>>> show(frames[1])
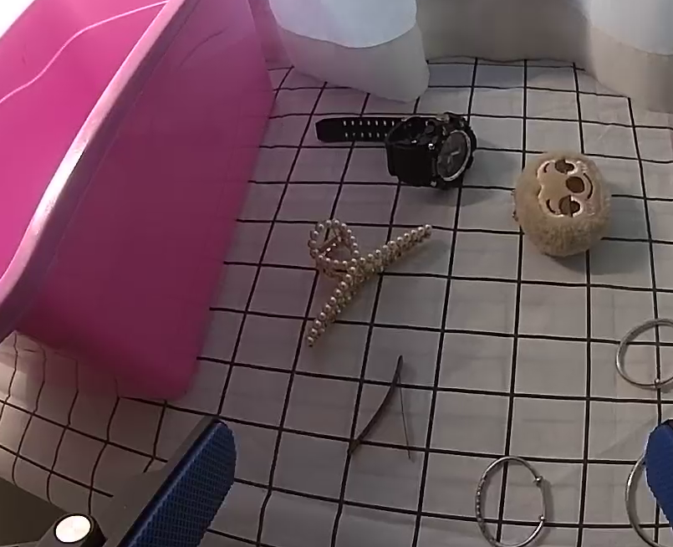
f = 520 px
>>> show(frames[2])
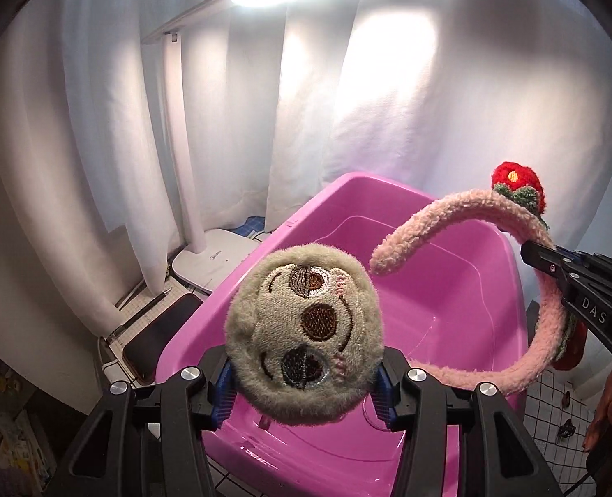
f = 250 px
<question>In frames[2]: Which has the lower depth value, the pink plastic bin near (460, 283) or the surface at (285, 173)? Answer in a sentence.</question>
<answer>Measured from the camera, the closer of the pink plastic bin near (460, 283) and the surface at (285, 173) is the pink plastic bin near (460, 283).</answer>
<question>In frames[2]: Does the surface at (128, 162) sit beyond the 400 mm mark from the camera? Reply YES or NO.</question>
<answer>NO</answer>
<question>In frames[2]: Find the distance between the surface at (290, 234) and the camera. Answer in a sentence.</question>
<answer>From where the picture was taken, the surface at (290, 234) is about 233 mm away.</answer>
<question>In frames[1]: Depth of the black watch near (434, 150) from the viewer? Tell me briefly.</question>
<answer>The black watch near (434, 150) sits 340 mm from the camera.</answer>
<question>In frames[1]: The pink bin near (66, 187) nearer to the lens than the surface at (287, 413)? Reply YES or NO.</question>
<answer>YES</answer>
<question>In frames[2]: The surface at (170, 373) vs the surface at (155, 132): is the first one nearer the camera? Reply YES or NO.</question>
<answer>YES</answer>
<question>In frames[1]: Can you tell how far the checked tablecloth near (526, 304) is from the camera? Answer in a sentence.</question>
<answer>The z-distance from the camera to the checked tablecloth near (526, 304) is 318 mm.</answer>
